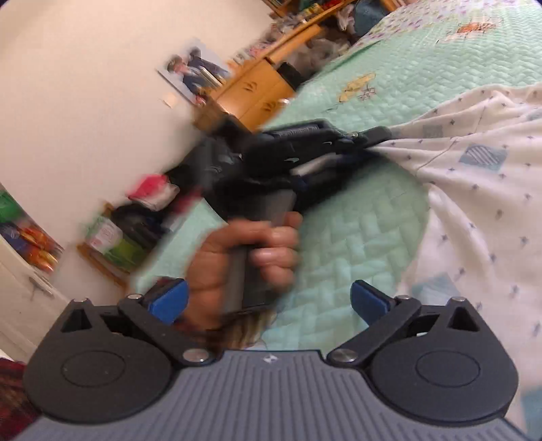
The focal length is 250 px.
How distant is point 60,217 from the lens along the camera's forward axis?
4.085ft

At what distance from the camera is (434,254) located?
0.410 feet

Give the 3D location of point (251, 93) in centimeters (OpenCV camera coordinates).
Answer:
(-11.7, -73.2, 130.8)

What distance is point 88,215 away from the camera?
4.467ft

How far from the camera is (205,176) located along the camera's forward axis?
24.2cm

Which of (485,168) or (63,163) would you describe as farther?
(63,163)

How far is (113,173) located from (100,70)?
0.791m

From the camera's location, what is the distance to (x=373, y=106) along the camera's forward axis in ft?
1.068

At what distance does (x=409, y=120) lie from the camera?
23.9cm

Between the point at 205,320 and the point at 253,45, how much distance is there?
89.35 inches

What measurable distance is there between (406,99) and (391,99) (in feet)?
0.104

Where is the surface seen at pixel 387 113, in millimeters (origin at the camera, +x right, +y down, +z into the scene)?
(151, -140, 283)

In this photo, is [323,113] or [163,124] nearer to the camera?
[323,113]

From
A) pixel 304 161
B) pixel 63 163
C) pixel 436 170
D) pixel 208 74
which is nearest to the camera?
pixel 436 170

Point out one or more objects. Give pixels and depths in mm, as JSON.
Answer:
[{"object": "bed", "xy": [356, 244], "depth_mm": 178}, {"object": "wooden dresser", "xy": [257, 88], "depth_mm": 1325}]

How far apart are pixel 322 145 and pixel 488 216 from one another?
161 millimetres

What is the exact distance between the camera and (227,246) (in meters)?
0.220

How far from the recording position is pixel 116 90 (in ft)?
4.381
